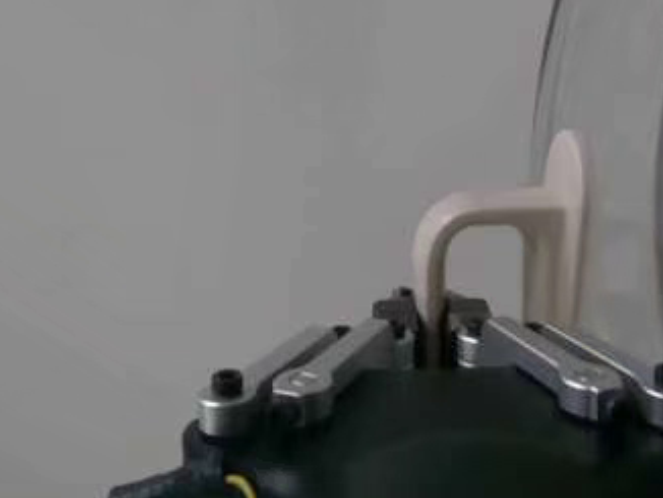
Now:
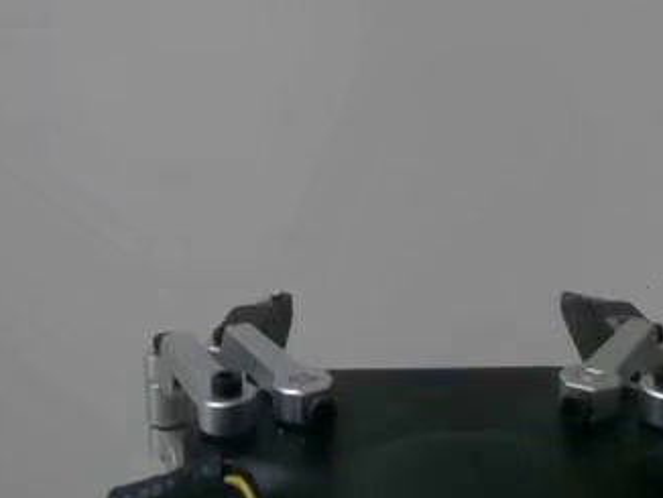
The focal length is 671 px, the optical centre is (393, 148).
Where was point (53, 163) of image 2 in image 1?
[28, 463]
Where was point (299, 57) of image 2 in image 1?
[240, 279]
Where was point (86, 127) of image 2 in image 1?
[49, 416]
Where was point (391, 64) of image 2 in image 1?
[335, 255]
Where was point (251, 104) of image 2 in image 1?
[207, 341]
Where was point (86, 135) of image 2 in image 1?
[51, 424]
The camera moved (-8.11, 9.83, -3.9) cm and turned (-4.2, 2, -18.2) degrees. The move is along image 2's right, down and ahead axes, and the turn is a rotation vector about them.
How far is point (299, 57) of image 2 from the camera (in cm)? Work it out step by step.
In image 1: (240, 279)
Lens distortion: small
With the camera's turn undone = (240, 279) rotated by (4.2, -2, 18.2) degrees = (191, 173)
Parallax in y = 173 - 57 = 116 px
Pixels from centre = 173 - 148 = 25 px
Depth = (focal length · move down - pixels from centre · move ahead) / parallax = (671 · 9.83 - 25 · (-3.9)) / 116 = (6595.93 - (-97.5)) / 116 = 6693.43 / 116 = 57.7 cm
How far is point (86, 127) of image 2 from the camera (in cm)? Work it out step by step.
In image 1: (49, 416)
Lens distortion: small
With the camera's turn undone = (49, 416) rotated by (4.2, -2, 18.2) degrees = (-33, 243)
Parallax in x = -33 - 86 = -119 px
Pixels from centre = -33 - 393 = -426 px
Depth = (focal length · move right - pixels from centre · move ahead) / parallax = (671 · (-8.11) - (-426) · (-3.9)) / (-119) = (-5441.81 - 1661.4) / (-119) = -7103.21 / (-119) = 59.7 cm
